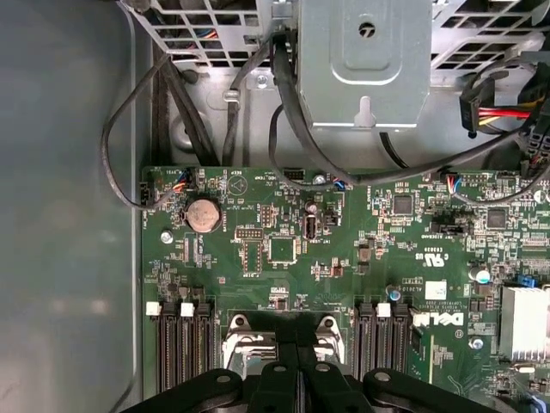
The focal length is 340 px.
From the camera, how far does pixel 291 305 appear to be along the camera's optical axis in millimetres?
214

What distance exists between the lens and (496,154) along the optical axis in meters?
0.222

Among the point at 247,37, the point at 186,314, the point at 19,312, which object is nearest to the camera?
the point at 19,312

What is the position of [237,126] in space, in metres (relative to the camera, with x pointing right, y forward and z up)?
(-0.025, 0.224, 0.056)

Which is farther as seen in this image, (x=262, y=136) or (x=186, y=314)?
(x=262, y=136)

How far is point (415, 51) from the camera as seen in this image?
0.124 meters

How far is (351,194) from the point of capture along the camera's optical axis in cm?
21.0

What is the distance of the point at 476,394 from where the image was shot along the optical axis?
214mm

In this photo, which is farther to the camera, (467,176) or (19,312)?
(467,176)

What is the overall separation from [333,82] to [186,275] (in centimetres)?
14.7

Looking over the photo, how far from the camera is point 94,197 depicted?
164mm

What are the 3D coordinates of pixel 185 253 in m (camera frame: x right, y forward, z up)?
(-0.057, 0.214, -0.027)

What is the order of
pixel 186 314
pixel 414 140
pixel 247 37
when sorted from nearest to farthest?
pixel 247 37, pixel 186 314, pixel 414 140

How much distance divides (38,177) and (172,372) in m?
0.146

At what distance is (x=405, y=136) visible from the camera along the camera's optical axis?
220 millimetres

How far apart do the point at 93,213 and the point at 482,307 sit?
0.229m

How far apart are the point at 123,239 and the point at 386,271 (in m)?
0.159

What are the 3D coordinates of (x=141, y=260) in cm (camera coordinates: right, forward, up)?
(-8.5, 21.4, -3.1)

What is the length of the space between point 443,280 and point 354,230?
6.4cm

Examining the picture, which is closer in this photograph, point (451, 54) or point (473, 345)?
point (451, 54)

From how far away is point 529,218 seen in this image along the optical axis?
208mm

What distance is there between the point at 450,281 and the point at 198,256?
6.23 inches

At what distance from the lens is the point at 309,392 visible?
0.101 m
